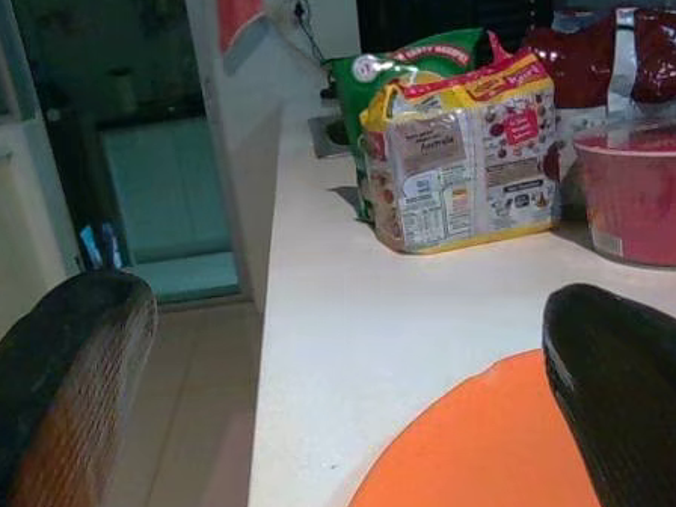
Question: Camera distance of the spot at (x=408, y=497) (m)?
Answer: 0.225 m

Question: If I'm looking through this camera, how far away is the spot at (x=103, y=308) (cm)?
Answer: 8.0 cm

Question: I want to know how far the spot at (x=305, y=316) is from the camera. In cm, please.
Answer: 42.5 cm

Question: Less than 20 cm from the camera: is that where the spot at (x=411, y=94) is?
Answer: no

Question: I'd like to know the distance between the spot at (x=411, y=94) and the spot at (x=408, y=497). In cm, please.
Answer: 35.1 cm

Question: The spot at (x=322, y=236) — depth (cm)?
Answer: 58.7 cm

